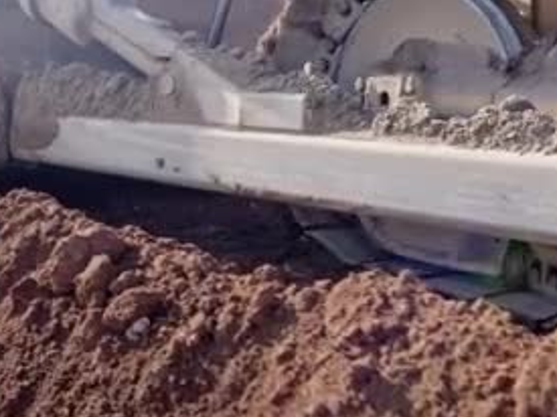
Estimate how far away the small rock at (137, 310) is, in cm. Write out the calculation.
Edges: (102, 323), (163, 292)
Actual size ≈ 15.0 cm
Size in pixels = sqrt((163 - 102)^2 + (323 - 292)^2) = 68 px
Focal length ≈ 1120 px
Distance from the camera = focal length * actual size / size in pixels = 1120 * 15.0 / 68 = 247.1 cm
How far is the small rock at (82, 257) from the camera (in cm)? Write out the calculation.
Edges: (40, 282), (117, 232)
Actual size ≈ 22.1 cm
Size in pixels = sqrt((117 - 40)^2 + (282 - 232)^2) = 92 px
Distance from the camera = focal length * actual size / size in pixels = 1120 * 22.1 / 92 = 269.0 cm
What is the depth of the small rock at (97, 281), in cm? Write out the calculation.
Edges: (111, 258), (77, 299)
Actual size ≈ 12.3 cm
Size in pixels = sqrt((111 - 77)^2 + (299 - 258)^2) = 53 px
Distance from the camera = focal length * actual size / size in pixels = 1120 * 12.3 / 53 = 259.9 cm
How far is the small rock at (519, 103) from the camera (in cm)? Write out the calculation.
Edges: (498, 106), (534, 105)
Actual size ≈ 8.0 cm
Size in pixels = sqrt((534 - 498)^2 + (106 - 105)^2) = 36 px
Distance from the camera = focal length * actual size / size in pixels = 1120 * 8.0 / 36 = 248.9 cm
